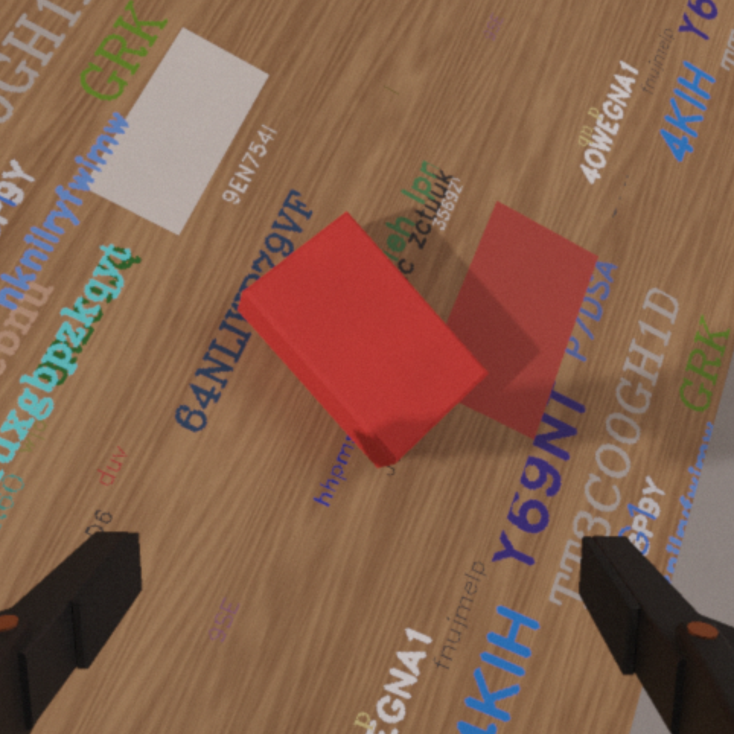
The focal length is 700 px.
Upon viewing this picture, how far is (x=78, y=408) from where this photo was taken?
0.225 meters

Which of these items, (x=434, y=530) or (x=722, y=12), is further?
(x=722, y=12)

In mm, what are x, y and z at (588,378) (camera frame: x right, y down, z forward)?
(87, 5, 273)

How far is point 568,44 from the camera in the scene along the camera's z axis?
0.304 m

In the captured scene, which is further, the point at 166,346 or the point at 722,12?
the point at 722,12

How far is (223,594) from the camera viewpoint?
224 millimetres

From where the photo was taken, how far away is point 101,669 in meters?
0.211

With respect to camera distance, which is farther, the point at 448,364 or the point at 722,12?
the point at 722,12

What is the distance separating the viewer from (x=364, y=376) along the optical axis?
22.5 cm

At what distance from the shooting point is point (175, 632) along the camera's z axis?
0.218 metres

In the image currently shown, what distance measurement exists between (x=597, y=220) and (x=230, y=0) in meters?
0.169

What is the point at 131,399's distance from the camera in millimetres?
229

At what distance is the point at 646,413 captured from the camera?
0.908 ft

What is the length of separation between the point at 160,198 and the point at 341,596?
0.151 metres

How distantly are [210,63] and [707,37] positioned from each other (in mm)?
231

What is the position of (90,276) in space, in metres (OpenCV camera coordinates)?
(-0.092, -0.030, 0.234)

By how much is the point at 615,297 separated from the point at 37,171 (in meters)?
0.222
